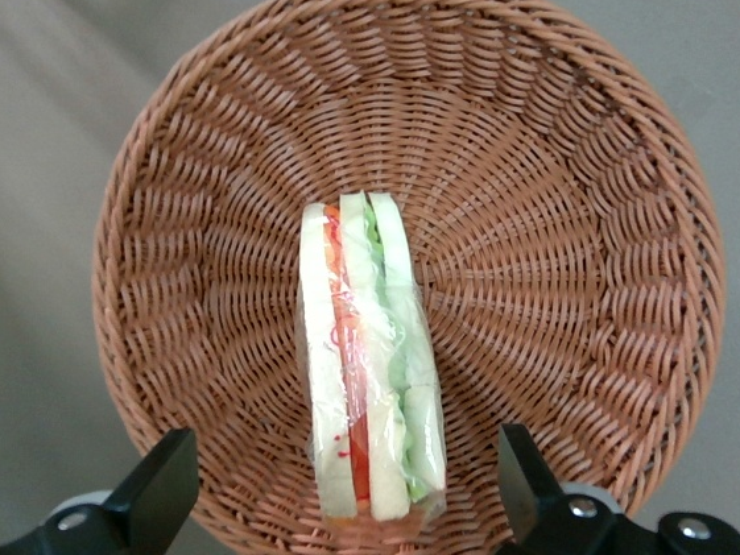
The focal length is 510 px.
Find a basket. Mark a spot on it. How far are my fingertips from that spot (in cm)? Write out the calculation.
Where the fingertips would meet: at (344, 410), depth ≈ 16.3 cm
Basket: at (590, 186), depth ≈ 26.2 cm
Forward = object depth − fingertip depth = 26.2 − 16.3 = 9.9 cm
Right of the fingertips ≈ 11.9 cm
Down from the fingertips ≈ -8.3 cm
Straight-line distance = √(forward² + right² + down²) = √(9.9² + 11.9² + (-8.3)²) = 17.6 cm
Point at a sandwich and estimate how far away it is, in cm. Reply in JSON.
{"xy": [368, 372], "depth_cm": 19.5}
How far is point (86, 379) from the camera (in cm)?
31.7
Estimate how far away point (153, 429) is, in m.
0.252
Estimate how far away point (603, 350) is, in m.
0.259
